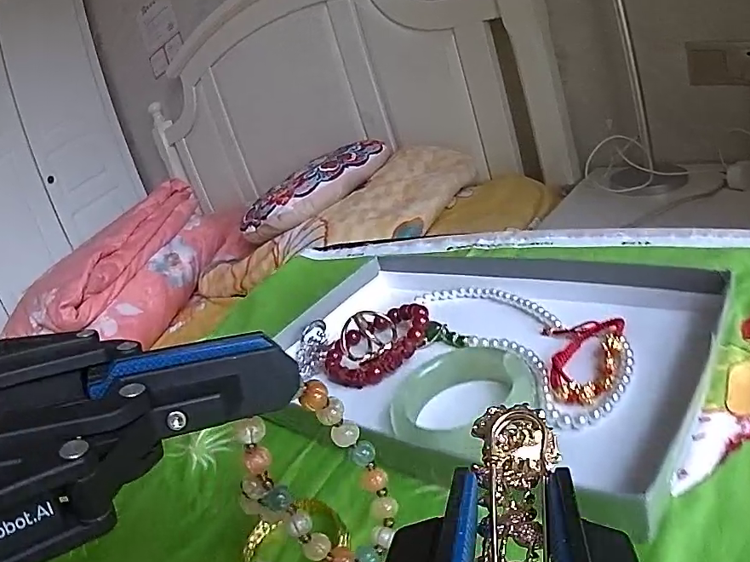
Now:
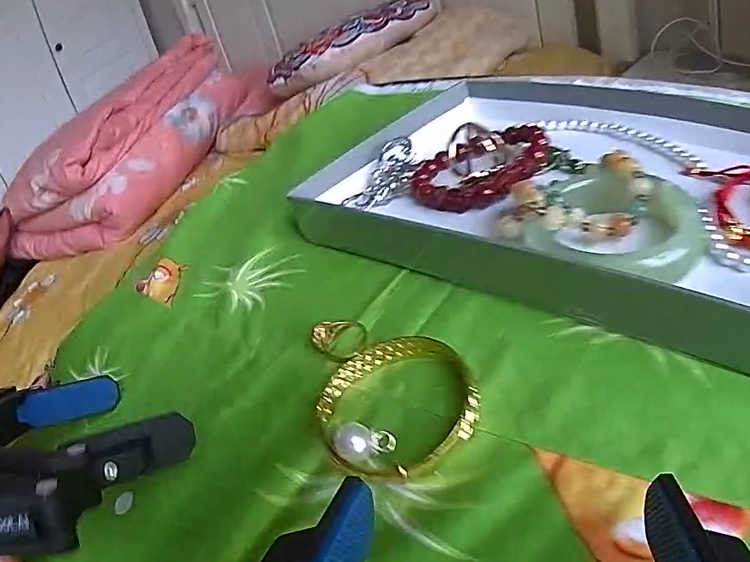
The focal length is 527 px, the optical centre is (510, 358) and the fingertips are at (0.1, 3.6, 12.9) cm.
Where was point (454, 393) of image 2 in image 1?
[333, 542]
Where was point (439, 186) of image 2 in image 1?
[342, 366]
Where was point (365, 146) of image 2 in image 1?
[298, 323]
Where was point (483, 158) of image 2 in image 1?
[371, 343]
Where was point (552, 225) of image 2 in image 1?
[413, 405]
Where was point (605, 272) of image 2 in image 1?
[440, 448]
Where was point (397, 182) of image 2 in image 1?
[315, 361]
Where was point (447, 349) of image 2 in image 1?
[331, 510]
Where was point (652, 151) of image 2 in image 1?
[523, 313]
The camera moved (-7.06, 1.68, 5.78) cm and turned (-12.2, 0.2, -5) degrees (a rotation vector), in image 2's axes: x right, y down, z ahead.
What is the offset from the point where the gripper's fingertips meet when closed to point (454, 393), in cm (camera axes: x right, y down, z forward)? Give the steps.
Match in image 1: (333, 542)
Lens distortion: too large to triangulate
Depth by eye ≈ 18.7 cm
Right of the camera = (x - centre x) × depth / focal length = (454 - 510) × 18.7 / 527 = -2.0 cm
Down from the camera = (y - centre y) × depth / focal length = (393 - 358) × 18.7 / 527 = 1.2 cm
From the fingertips = (right, down, depth) - fingertips = (-2.0, 1.2, 18.7) - (0.1, 3.6, 12.9) = (-2.1, -2.4, 5.8) cm
Between the fingers? no
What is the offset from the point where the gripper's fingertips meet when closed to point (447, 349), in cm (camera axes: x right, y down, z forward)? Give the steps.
Match in image 1: (331, 510)
Lens distortion: too large to triangulate
Depth by eye ≈ 19.4 cm
Right of the camera = (x - centre x) × depth / focal length = (447 - 510) × 19.4 / 527 = -2.3 cm
Down from the camera = (y - centre y) × depth / focal length = (349 - 358) × 19.4 / 527 = -0.3 cm
From the fingertips = (right, down, depth) - fingertips = (-2.3, -0.3, 19.4) - (0.1, 3.6, 12.9) = (-2.4, -3.9, 6.5) cm
Between the fingers? no
